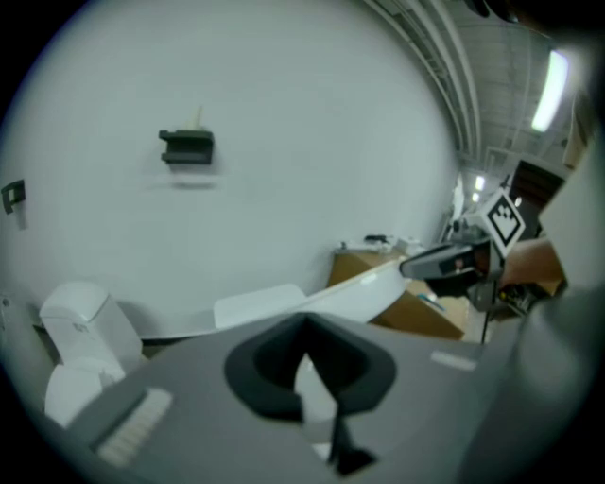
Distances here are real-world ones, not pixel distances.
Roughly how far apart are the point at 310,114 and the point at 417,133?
1.170m

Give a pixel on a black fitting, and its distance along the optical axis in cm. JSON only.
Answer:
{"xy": [188, 146], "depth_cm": 35.4}

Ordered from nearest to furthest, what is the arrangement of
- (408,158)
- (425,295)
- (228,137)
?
(228,137), (425,295), (408,158)

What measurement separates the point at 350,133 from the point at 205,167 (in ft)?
2.323

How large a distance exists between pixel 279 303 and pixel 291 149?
2.176ft

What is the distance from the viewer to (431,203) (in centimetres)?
167.5

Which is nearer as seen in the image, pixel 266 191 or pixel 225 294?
pixel 266 191

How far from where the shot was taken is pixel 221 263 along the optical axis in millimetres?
597

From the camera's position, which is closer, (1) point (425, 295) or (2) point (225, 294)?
(1) point (425, 295)

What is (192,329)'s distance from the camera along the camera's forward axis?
63.5 cm

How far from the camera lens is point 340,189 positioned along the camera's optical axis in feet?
2.481

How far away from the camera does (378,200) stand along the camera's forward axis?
97.1 cm

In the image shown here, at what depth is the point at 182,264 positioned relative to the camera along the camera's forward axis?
50.5cm

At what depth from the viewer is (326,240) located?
0.865m

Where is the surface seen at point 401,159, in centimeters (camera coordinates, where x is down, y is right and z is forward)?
(-67.6, 78.2, 92.4)

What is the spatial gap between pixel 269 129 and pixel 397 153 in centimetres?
97.3

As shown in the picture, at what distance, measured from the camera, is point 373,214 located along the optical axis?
1003 millimetres

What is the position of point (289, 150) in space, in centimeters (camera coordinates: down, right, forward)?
(-39.0, -6.3, 54.0)

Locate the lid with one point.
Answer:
[364, 289]
